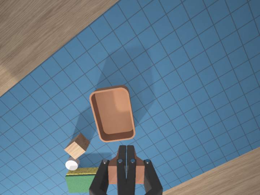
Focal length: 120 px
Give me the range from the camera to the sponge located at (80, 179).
35.5 centimeters.
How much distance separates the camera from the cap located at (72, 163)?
35.7 centimeters.
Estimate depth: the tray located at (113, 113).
32.7 centimeters.
